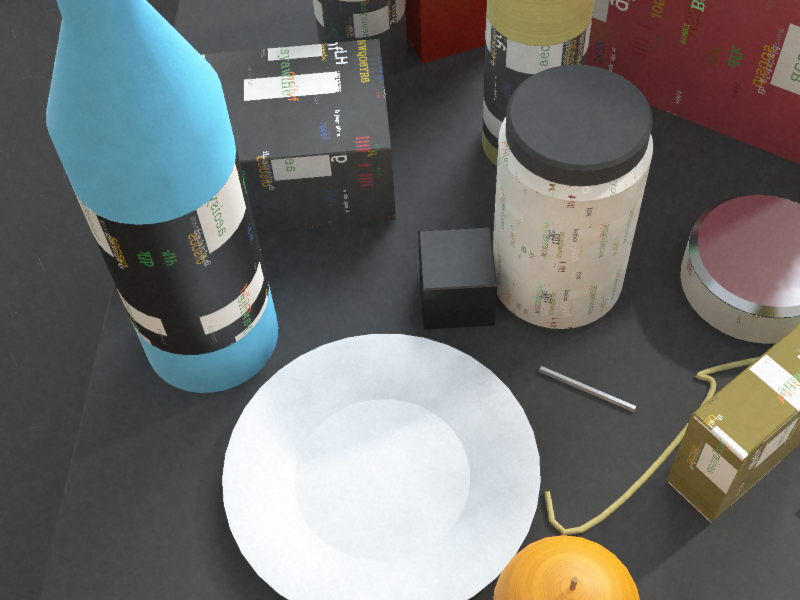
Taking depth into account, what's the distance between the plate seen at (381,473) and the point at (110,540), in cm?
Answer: Roughly 14.2 cm.
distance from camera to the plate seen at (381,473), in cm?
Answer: 56.7 cm from the camera.
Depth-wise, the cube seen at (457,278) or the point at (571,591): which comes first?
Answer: The closer one is the point at (571,591).
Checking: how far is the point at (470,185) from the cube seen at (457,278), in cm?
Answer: Close to 10.8 cm.
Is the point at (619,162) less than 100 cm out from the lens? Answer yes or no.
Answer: Yes.
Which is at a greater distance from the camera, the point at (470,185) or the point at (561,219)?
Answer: The point at (470,185), by depth.
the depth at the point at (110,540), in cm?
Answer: About 55.6 cm from the camera.
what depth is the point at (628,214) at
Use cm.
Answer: That's 54.4 cm.
